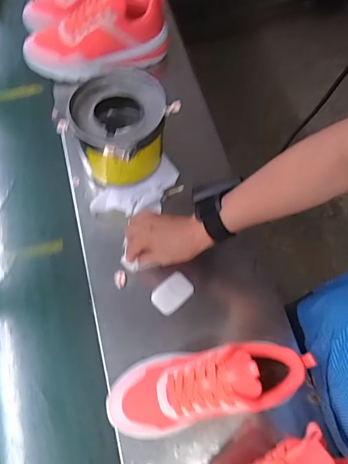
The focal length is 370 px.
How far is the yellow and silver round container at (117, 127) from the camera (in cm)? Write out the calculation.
Opposite edges: (119, 70), (119, 186)
True size ≈ 18.7 cm
Apparent size = 186 − 70 = 116 px
Distance = focal length × true size / apparent size = 370 × 18.7 / 116 = 59.6 cm
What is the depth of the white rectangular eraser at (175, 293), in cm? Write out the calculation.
Opposite edges: (187, 278), (156, 309)
True size ≈ 6.5 cm
Apparent size = √((187 − 156)² + (309 − 278)²) = 44 px
Distance = focal length × true size / apparent size = 370 × 6.5 / 44 = 54.7 cm
